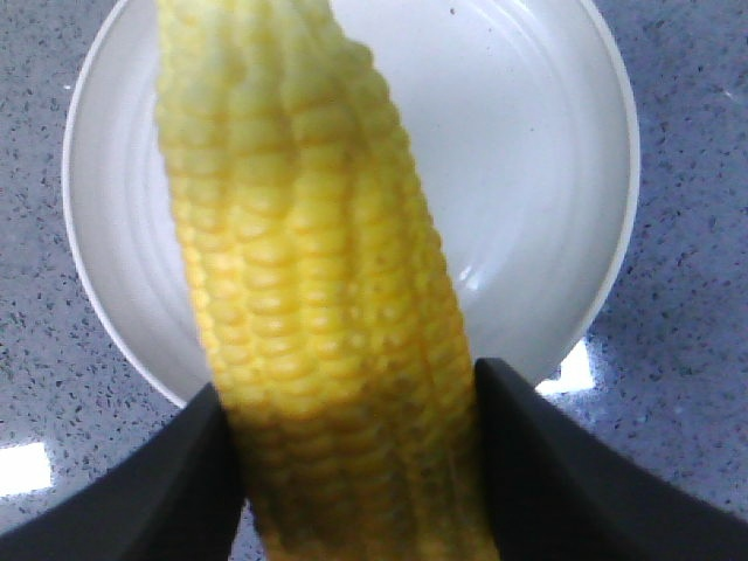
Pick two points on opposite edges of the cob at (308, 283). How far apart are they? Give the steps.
Physical size ≈ 4.1 cm
Edge pixels: (193, 308), (442, 255)
Apparent size = √((442 − 193)² + (308 − 255)²) = 255 px
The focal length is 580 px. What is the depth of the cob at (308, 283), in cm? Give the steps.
Depth = focal length × physical size ÷ apparent size = 580 × 4.1 ÷ 255 = 9.3 cm
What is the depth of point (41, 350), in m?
0.242
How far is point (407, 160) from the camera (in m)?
0.091
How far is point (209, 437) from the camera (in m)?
0.090
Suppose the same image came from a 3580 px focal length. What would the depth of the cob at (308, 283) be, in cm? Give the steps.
Depth = focal length × physical size ÷ apparent size = 3580 × 4.1 ÷ 255 = 57.6 cm
